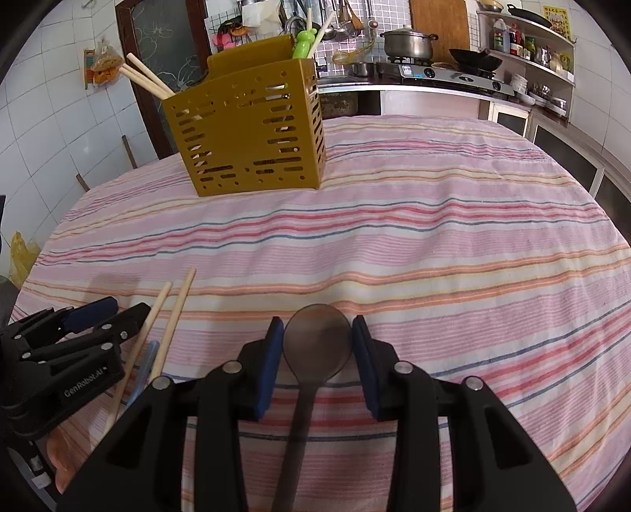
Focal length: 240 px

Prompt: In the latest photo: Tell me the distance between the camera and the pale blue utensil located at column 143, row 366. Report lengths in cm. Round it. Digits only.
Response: 12

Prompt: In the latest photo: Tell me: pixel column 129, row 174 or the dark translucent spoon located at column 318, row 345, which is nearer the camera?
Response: dark translucent spoon located at column 318, row 345

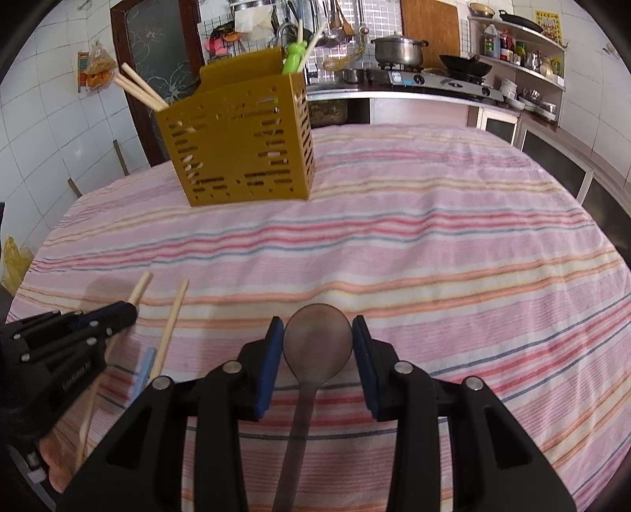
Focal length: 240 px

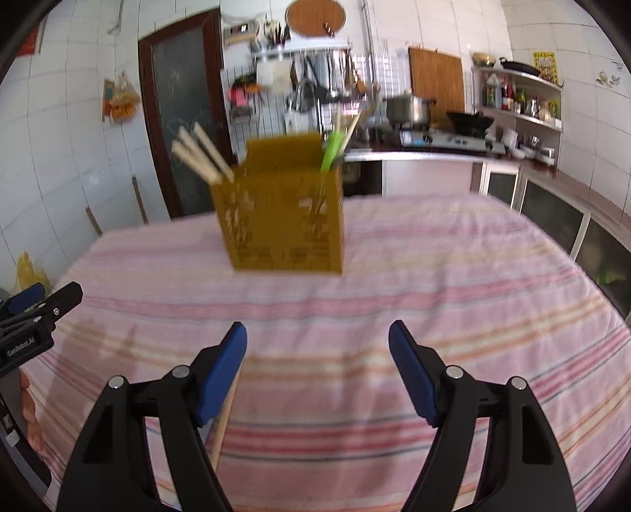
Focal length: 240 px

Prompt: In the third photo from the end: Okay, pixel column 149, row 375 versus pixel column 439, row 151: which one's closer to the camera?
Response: pixel column 149, row 375

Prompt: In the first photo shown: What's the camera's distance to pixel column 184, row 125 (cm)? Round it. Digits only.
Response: 20

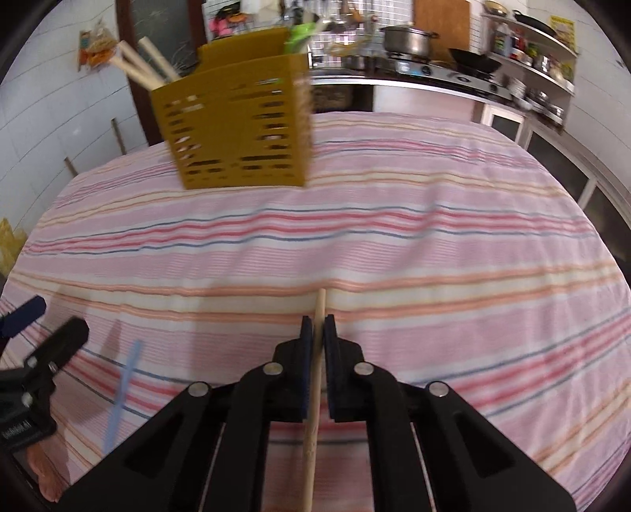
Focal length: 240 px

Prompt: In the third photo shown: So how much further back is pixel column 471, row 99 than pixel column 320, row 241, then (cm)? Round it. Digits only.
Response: 95

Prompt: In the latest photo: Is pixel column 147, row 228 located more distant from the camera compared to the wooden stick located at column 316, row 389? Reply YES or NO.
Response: YES

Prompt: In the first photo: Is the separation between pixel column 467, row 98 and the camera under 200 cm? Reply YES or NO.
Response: YES

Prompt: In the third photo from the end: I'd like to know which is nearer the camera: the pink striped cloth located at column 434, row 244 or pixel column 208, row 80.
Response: pink striped cloth located at column 434, row 244

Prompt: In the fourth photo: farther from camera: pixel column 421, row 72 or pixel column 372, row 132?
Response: pixel column 421, row 72

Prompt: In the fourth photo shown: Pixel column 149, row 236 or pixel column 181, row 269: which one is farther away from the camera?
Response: pixel column 149, row 236

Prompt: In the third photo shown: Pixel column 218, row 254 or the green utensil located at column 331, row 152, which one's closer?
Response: green utensil located at column 331, row 152

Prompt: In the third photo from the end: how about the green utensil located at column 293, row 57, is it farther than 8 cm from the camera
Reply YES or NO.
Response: YES

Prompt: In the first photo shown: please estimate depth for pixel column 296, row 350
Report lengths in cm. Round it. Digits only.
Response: 11

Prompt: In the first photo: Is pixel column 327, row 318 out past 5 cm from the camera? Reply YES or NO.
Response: YES

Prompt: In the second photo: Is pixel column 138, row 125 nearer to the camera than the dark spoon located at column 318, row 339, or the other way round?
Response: dark spoon located at column 318, row 339

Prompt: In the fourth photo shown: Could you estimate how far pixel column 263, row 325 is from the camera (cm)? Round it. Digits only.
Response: 14

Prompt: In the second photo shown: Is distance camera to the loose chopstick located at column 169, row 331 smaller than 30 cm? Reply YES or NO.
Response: YES

